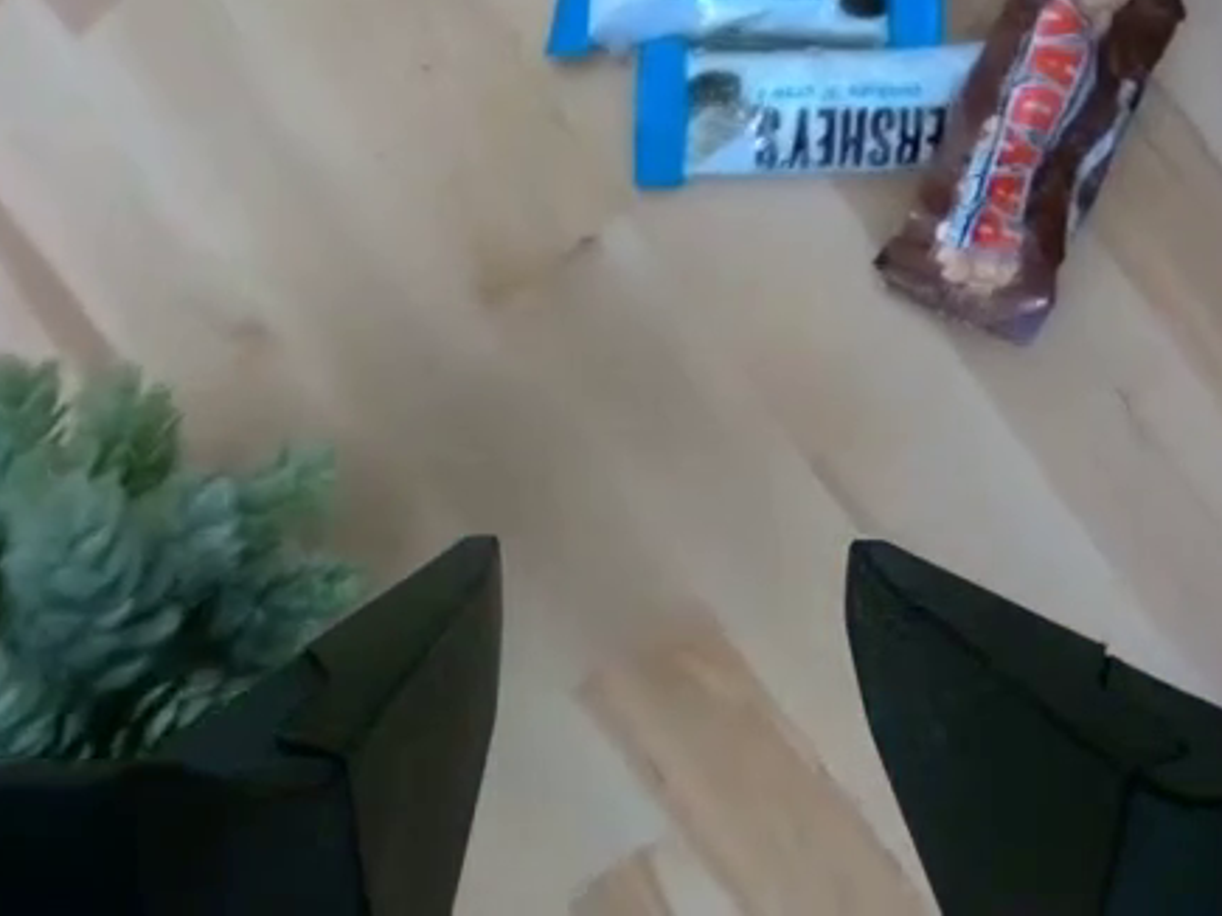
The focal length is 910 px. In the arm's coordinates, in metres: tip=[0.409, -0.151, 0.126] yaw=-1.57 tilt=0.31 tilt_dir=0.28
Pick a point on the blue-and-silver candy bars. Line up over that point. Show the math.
Blue-and-silver candy bars: pixel (790, 108)
Going straight down, the gripper lands at: (679, 466)
Offset right in the picture ≈ 0.026 m
Offset up in the picture ≈ 0.087 m
Picture right, in the arm's axes = (cos(yaw), sin(yaw)) = (cos(-1.57), sin(-1.57)) = (0.001, -1.000)
Picture up, in the arm's axes = (-sin(yaw), cos(yaw)) = (1.000, 0.001)
Move = offset right * picture right + offset up * picture up = 0.026 * (0.001, -1.000) + 0.087 * (1.000, 0.001) = (0.087, -0.026) m
Goal = tip + move = (0.409, -0.151) + (0.087, -0.026) = (0.496, -0.177) m
Length of the move = sqrt(0.087^2 + (-0.026)^2) = 0.091 m
Lined up before moving (within 0.02 m)? 0.091 >= 0.02, so no
